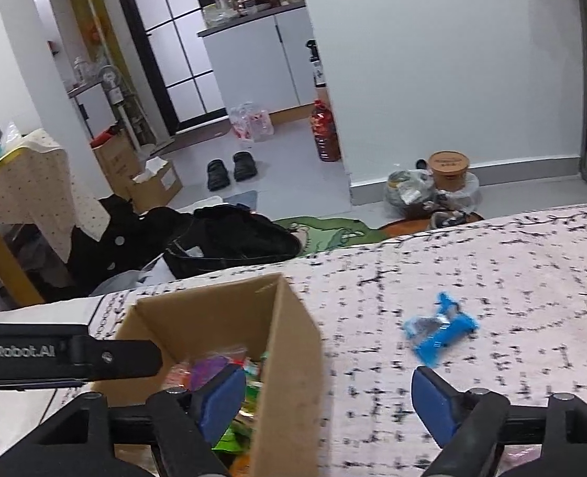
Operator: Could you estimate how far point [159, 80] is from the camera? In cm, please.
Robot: 291.8 cm
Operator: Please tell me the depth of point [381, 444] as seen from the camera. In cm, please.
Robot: 25.1 cm
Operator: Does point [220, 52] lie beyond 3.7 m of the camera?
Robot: No
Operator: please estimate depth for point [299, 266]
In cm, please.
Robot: 45.0 cm
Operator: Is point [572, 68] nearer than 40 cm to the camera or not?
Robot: No
